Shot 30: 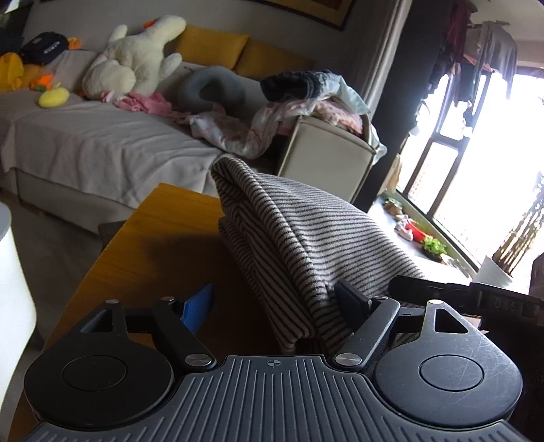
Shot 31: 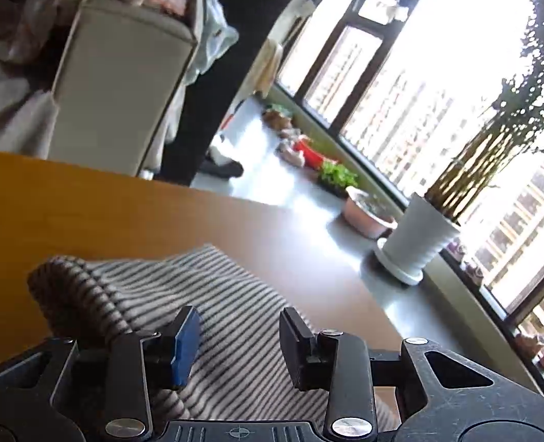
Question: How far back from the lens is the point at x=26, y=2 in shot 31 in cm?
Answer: About 54.6 centimetres.

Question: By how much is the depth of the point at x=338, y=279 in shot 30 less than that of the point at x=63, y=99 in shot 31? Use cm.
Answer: 48.4 centimetres.

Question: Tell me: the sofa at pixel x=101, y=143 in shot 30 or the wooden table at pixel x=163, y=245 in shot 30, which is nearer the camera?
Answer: The wooden table.

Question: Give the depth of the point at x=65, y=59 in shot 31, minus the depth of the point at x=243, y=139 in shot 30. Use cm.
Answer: -18.6 centimetres.

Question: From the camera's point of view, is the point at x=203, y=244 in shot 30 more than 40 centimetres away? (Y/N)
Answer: N.

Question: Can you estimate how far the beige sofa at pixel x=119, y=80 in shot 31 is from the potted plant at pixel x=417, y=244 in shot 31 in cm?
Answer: About 157.0 centimetres.

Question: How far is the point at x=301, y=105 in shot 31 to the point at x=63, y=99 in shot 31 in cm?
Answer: About 295.7 centimetres.

